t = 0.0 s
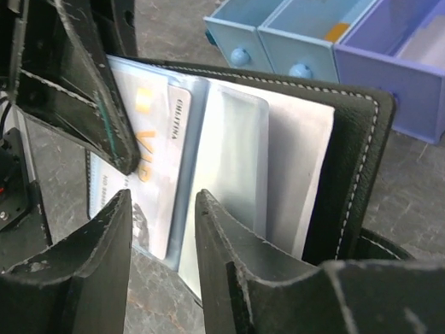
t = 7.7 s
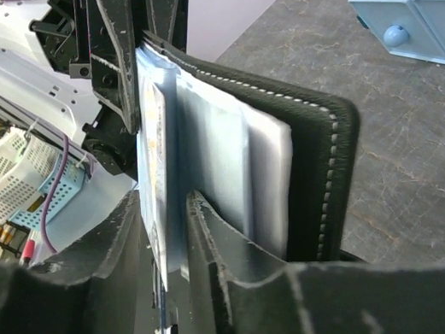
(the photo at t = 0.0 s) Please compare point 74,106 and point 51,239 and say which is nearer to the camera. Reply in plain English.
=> Depth-wise, of point 74,106 and point 51,239, the nearer is point 74,106.
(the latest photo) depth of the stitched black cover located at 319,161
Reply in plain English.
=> The stitched black cover located at 319,161 has a depth from the camera of 95 mm.
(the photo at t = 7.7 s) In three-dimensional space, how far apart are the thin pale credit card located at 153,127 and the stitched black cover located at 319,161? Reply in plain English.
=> Between the thin pale credit card located at 153,127 and the stitched black cover located at 319,161, the distance is 76 mm.
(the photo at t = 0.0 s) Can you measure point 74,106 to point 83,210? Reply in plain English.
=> The real-world distance between point 74,106 and point 83,210 is approximately 242 mm.
